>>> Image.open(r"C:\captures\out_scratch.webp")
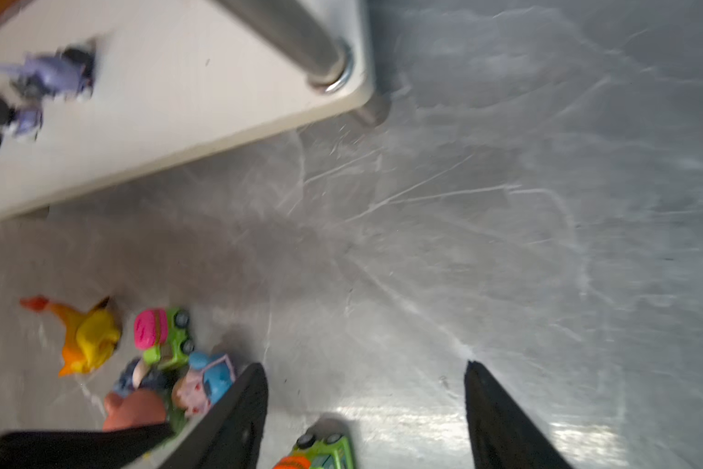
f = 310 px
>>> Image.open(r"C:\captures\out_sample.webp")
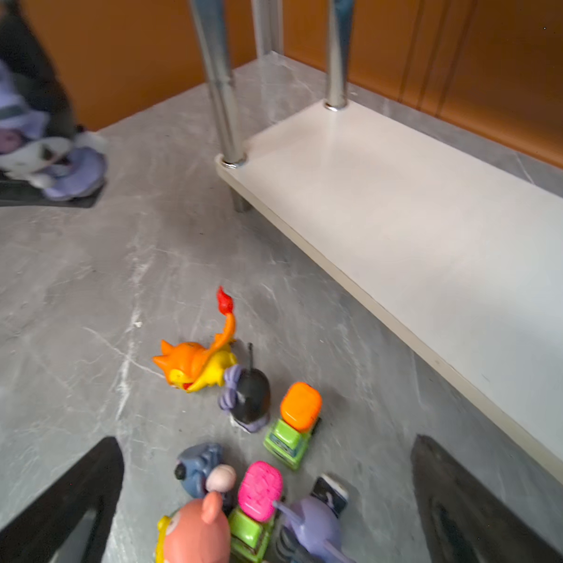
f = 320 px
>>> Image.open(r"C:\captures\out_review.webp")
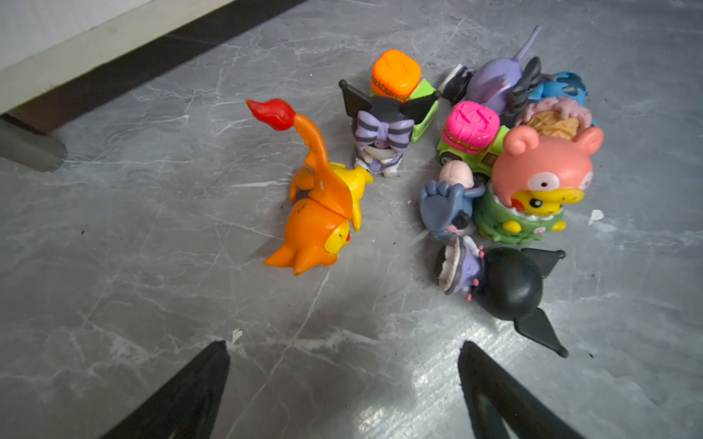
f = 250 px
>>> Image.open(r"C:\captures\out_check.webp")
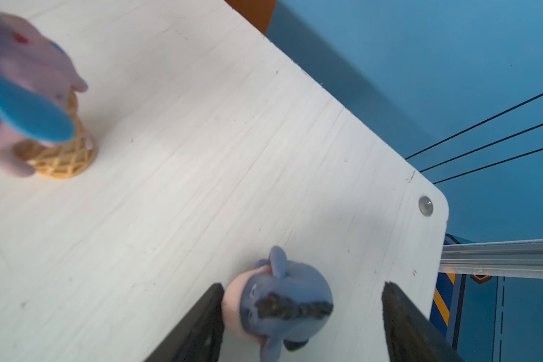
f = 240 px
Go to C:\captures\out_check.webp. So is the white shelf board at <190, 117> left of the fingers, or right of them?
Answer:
left
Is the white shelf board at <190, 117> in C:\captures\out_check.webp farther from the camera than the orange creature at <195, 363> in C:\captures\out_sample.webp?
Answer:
No
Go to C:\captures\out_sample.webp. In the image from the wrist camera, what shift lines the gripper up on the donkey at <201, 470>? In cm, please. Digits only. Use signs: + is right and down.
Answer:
[-4.1, 11.9]
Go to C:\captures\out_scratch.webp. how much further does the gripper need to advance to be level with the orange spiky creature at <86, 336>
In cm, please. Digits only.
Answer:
14.4
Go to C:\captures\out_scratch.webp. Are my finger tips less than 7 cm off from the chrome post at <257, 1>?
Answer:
No
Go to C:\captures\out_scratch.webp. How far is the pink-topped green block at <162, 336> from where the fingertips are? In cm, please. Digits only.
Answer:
24.6
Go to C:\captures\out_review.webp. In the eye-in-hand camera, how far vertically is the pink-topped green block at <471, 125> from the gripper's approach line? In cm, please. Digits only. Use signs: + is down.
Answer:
-6.6
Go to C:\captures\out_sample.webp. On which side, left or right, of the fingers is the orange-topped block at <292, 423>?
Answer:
right
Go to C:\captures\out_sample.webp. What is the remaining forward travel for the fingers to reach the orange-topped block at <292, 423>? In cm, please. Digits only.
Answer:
9.2
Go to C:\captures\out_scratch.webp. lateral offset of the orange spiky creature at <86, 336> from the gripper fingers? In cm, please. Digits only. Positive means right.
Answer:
-25.3
